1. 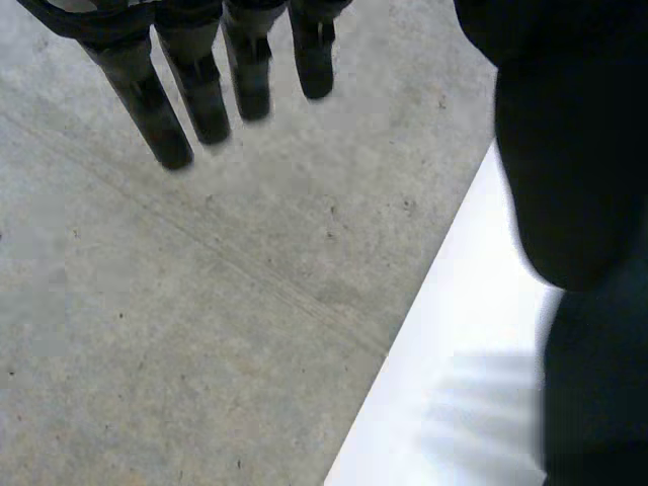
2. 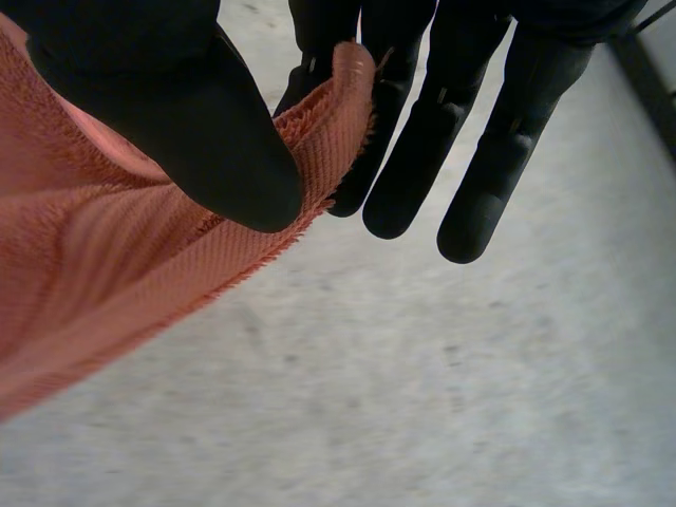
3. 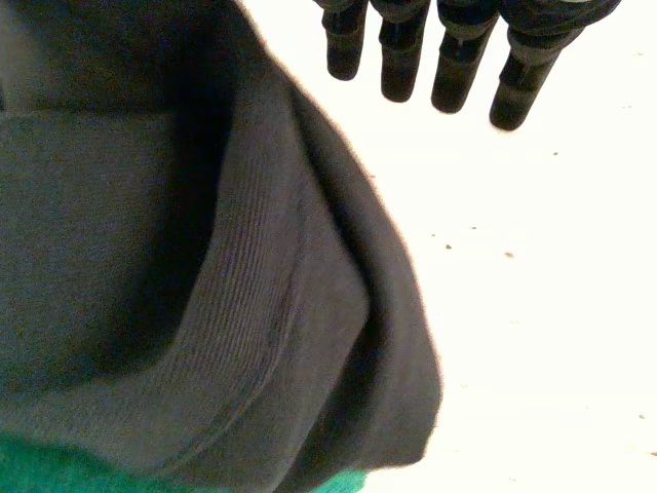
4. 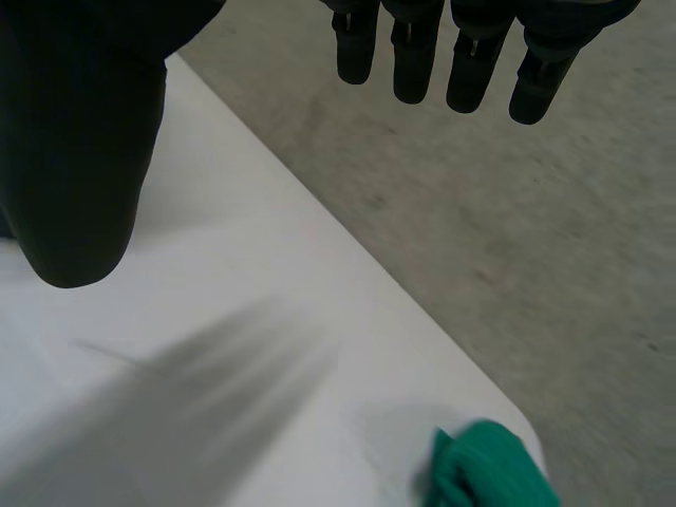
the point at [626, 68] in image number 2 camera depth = 116 cm
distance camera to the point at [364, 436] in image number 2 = 56 cm
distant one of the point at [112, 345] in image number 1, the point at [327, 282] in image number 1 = the point at [327, 282] in image number 1
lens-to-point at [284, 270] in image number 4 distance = 46 cm
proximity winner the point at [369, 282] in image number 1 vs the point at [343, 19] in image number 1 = the point at [369, 282] in image number 1
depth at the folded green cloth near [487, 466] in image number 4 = 31 cm
